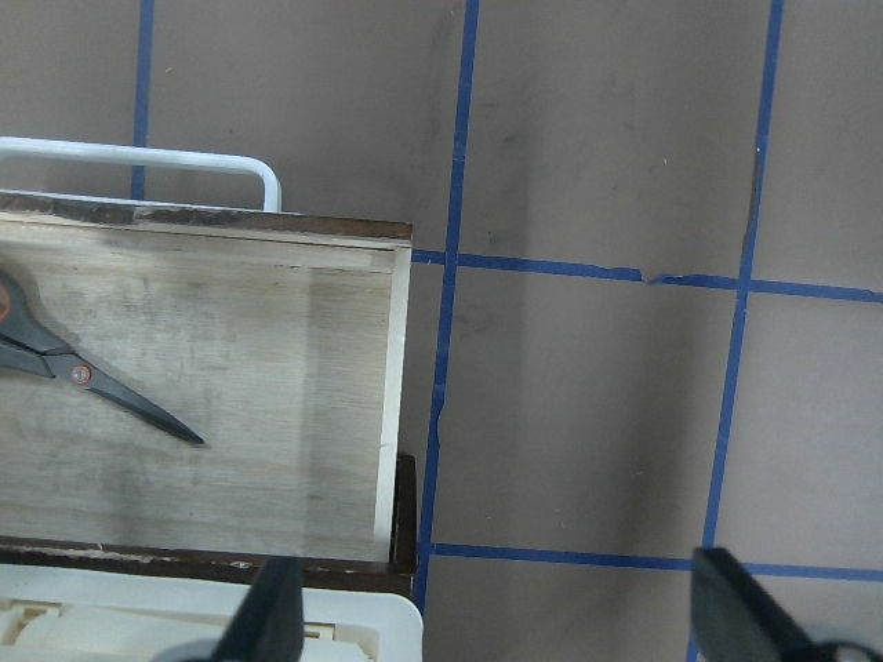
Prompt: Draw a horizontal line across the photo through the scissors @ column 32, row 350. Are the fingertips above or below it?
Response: In the photo, the fingertips are below the scissors @ column 32, row 350.

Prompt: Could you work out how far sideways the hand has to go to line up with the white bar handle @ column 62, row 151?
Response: 22 centimetres to the left, roughly.

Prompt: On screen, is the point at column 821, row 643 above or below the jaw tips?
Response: The point at column 821, row 643 appears below the jaw tips in the photo.

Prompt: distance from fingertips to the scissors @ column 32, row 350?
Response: The fingertips are 34 centimetres from the scissors @ column 32, row 350.

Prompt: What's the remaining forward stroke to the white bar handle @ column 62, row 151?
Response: Approx. 20 centimetres.

